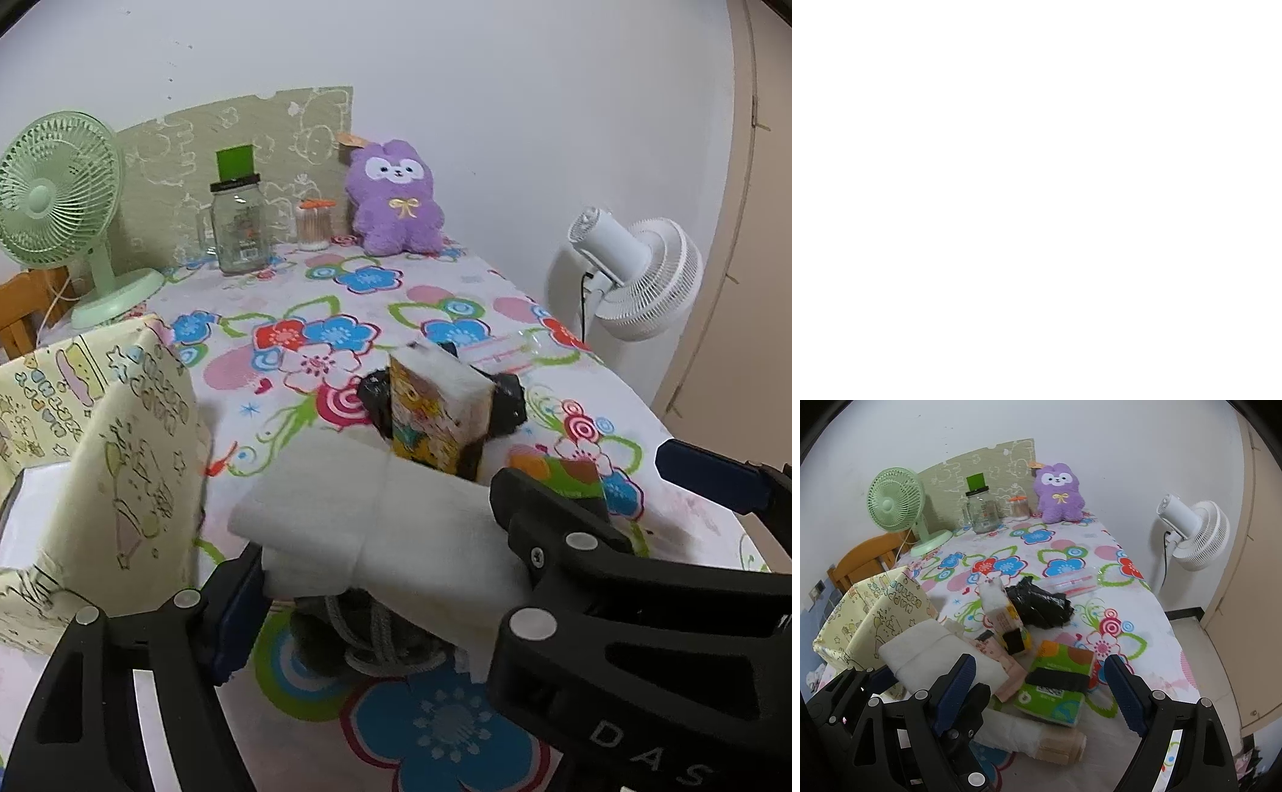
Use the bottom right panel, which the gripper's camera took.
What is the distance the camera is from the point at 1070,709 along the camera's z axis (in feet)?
0.428

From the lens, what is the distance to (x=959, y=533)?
58.4cm

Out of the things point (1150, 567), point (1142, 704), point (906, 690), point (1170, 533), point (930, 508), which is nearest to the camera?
point (1142, 704)

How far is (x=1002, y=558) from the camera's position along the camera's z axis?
14.64 inches

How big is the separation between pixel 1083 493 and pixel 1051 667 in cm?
62.1

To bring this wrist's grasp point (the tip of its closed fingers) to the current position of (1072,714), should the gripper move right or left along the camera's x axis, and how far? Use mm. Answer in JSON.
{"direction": "right", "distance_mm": 25}

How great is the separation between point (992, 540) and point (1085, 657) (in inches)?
15.99

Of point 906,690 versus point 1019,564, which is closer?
point 906,690

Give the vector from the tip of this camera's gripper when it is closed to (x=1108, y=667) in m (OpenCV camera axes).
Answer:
(0.042, 0.001, -0.024)

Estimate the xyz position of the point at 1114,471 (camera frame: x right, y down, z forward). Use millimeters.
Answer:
(262, -475, 487)

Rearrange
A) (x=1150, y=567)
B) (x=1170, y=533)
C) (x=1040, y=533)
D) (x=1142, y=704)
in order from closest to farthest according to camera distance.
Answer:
(x=1142, y=704) → (x=1040, y=533) → (x=1170, y=533) → (x=1150, y=567)

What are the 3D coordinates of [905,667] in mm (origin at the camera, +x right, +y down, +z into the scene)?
(-95, 43, 101)

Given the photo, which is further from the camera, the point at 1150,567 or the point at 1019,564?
the point at 1150,567

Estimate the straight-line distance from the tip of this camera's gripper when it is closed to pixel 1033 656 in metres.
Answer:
0.071

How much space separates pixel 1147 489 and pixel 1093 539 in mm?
430

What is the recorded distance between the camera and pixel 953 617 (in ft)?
0.861

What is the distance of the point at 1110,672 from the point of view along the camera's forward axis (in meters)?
0.102

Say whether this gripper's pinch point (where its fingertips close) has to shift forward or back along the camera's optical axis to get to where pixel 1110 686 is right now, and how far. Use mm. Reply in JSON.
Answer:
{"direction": "back", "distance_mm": 30}

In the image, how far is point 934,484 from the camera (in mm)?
503

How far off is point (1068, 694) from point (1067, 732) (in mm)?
33

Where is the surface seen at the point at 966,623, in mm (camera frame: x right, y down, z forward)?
(-103, 25, 248)

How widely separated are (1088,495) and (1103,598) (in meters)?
0.503

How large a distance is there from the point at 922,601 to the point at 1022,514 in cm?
44.6

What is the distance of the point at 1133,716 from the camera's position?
6.7 cm

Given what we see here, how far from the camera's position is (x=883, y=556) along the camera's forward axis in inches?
25.59

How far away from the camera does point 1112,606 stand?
0.766 feet

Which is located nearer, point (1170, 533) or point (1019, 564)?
point (1019, 564)
